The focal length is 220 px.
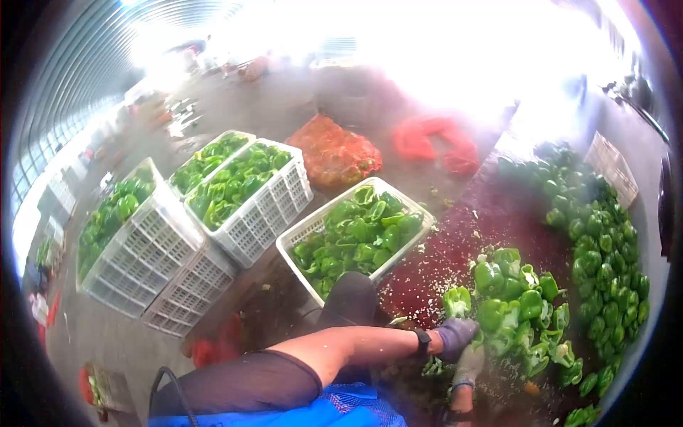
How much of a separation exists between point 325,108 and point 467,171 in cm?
125.5

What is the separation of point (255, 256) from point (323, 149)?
68.8 centimetres

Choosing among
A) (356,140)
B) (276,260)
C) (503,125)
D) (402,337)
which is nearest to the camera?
(402,337)

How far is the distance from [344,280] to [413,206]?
1.604 ft

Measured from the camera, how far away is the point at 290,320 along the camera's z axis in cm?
84.8

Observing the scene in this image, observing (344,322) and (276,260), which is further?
(276,260)

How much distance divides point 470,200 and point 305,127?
3.861 ft

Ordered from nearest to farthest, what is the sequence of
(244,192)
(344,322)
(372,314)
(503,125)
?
(344,322)
(372,314)
(244,192)
(503,125)

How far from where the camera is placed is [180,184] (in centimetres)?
83.9

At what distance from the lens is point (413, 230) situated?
757mm

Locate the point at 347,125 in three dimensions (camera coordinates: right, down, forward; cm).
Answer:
(3.5, -67.9, 175.7)

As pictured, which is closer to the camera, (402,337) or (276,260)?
(402,337)

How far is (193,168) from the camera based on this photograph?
91.7 centimetres

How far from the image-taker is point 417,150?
4.830 feet

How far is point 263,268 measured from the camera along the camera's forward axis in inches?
34.99

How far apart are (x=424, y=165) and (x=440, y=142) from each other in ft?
0.768

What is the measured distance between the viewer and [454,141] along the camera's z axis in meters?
1.390

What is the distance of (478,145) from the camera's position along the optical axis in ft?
4.447

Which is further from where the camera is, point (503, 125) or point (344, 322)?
point (503, 125)

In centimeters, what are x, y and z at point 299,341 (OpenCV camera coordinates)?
(-5.9, 18.3, 25.0)

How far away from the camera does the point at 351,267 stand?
0.784 metres

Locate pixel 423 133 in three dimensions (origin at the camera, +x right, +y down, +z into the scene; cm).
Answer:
(59.4, -53.7, 148.5)

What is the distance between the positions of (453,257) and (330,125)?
1.169 m
